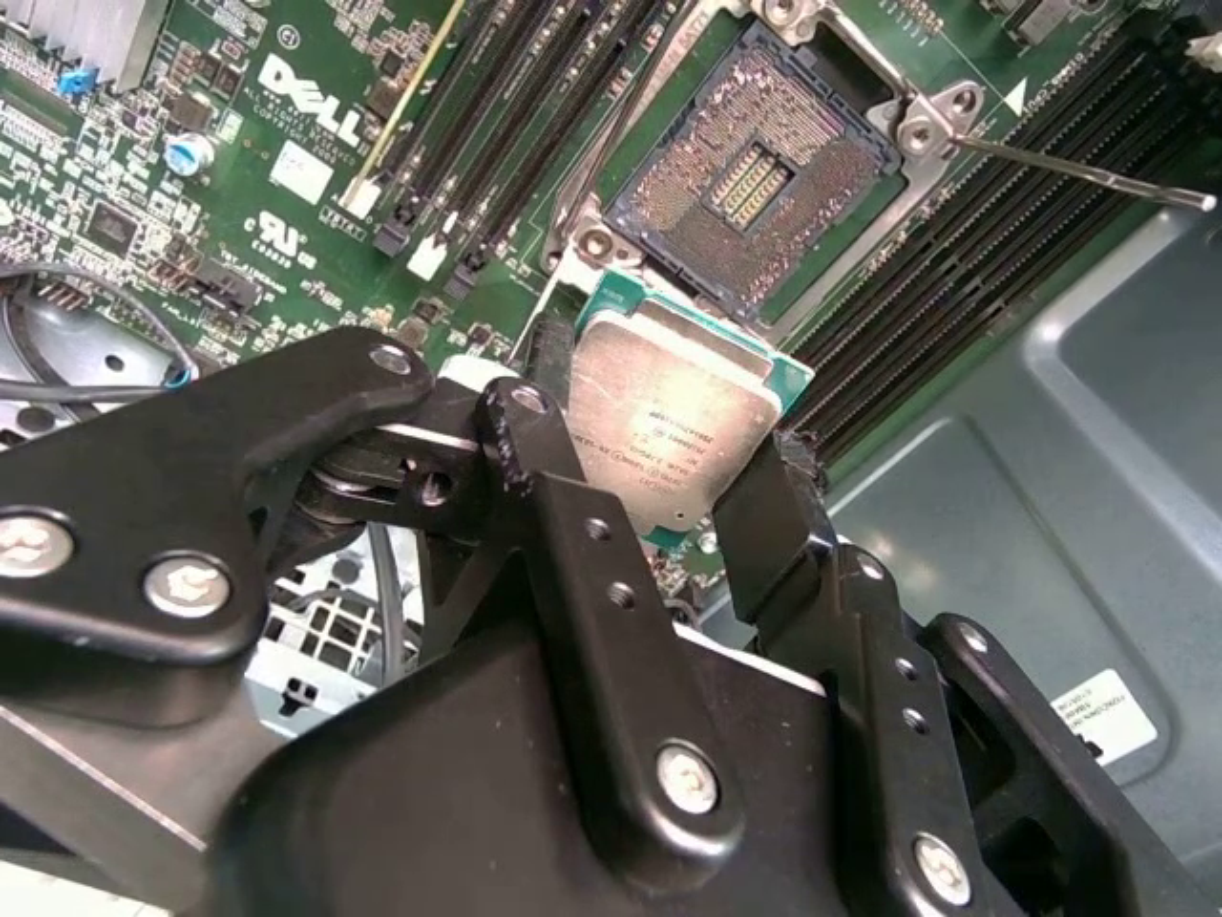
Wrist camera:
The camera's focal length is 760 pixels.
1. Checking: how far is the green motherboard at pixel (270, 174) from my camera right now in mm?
197 mm
